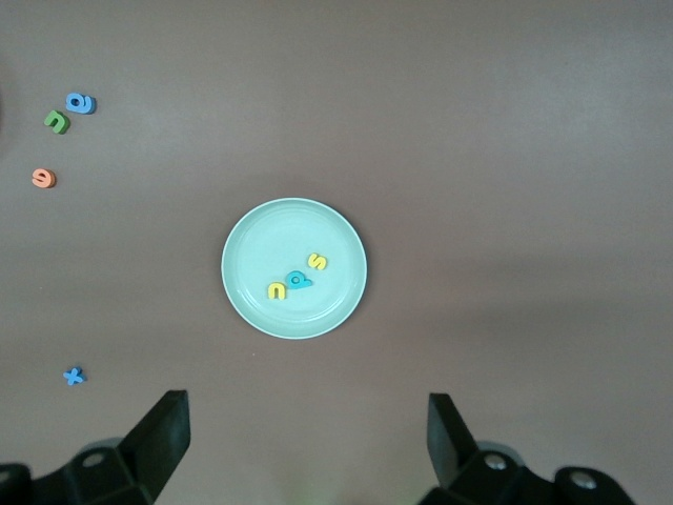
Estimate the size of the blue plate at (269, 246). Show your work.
True size: about 19.9 cm
Edges: (222, 268), (366, 268)
Size in pixels = 366 - 222 = 144 px
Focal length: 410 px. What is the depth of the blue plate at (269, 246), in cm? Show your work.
Depth = focal length * true size / size in pixels = 410 * 19.9 / 144 = 56.7 cm
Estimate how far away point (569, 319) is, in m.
0.589
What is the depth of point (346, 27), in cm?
52.0
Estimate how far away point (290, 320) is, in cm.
59.1
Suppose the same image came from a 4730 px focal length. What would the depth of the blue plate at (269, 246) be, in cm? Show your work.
Depth = focal length * true size / size in pixels = 4730 * 19.9 / 144 = 653.7 cm
